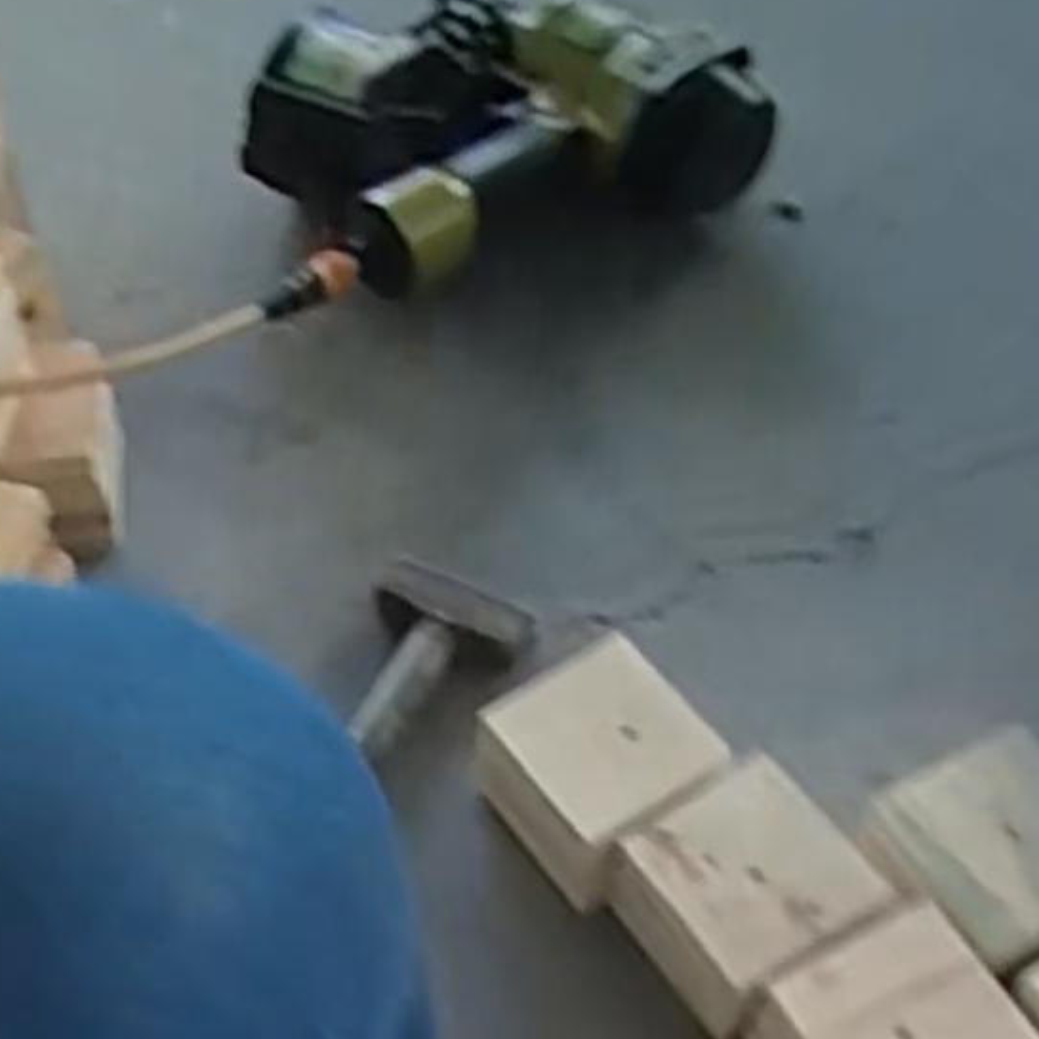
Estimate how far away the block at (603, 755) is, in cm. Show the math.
Endpoints: (619, 633), (583, 911)
True span ≈ 15.0 cm
Span in pixels = √((619 − 583)² + (911 − 633)²) = 280 px
Focal length ≈ 1520 px
Distance = focal length × true span ÷ span in pixels = 1520 × 15.0 ÷ 280 = 81.4 cm
